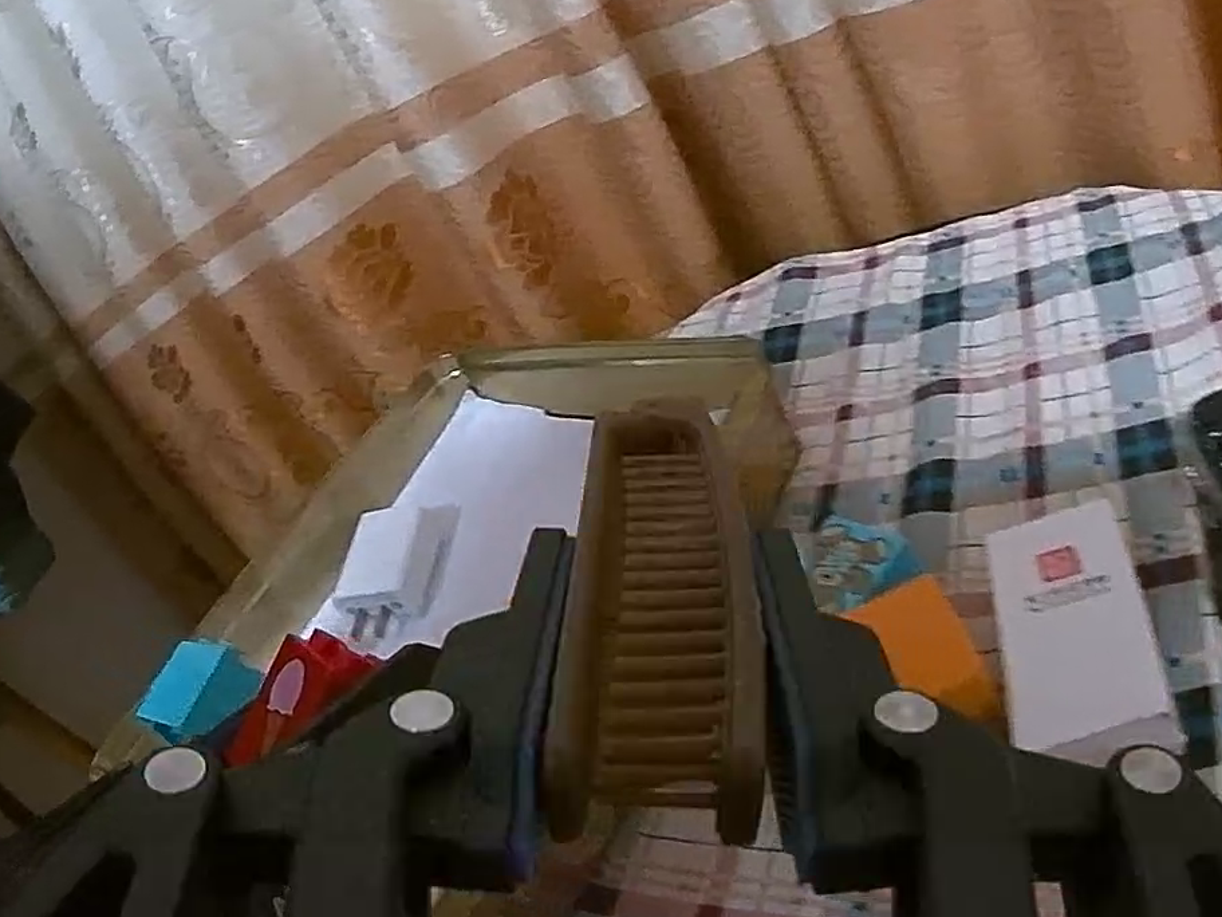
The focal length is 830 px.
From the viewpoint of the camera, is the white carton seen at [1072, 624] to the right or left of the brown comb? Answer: Right
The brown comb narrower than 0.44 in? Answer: No
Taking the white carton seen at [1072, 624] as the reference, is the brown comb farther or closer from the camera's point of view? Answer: Closer
